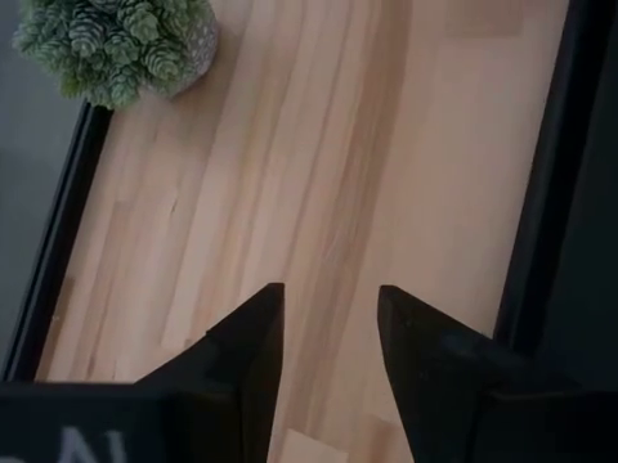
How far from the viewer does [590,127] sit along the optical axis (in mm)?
225

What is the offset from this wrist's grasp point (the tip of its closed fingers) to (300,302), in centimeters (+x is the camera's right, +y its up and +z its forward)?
(-1.4, -2.7, 16.7)

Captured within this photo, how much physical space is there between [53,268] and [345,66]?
1.010 ft

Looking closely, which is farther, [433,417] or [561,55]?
[561,55]

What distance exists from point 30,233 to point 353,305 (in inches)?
75.59

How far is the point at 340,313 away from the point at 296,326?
0.103 ft

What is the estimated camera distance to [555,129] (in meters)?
0.219

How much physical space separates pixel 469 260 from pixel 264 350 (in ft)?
0.641

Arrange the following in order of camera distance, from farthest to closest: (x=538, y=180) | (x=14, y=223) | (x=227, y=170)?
(x=14, y=223)
(x=227, y=170)
(x=538, y=180)

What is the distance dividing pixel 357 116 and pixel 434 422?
24.1 cm

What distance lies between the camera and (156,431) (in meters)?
0.034

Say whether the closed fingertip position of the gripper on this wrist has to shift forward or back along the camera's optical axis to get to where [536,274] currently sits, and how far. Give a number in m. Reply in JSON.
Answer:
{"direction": "forward", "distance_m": 0.103}

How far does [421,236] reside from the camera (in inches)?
9.96

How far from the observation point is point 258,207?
0.306 meters

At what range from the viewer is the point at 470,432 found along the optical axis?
6.4cm

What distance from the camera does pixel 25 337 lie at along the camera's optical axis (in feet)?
1.179

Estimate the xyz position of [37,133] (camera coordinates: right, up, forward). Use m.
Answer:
(-1.241, 0.451, 1.871)

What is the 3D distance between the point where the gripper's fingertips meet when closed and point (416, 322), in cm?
2.9

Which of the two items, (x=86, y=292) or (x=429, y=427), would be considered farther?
(x=86, y=292)

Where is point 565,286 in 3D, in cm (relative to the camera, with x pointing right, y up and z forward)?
(13.2, -2.8, 21.5)

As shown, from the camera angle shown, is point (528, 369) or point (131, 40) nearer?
point (528, 369)

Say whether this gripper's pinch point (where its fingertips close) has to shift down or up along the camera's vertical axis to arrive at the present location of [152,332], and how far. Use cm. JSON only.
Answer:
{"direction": "down", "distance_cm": 5.9}

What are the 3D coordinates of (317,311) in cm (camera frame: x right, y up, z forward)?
(0.5, -5.2, 27.0)

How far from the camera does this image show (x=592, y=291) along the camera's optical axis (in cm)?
20.9

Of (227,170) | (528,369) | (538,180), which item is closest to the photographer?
(528,369)

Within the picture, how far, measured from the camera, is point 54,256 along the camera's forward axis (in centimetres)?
37.1

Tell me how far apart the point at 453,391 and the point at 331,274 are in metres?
0.203
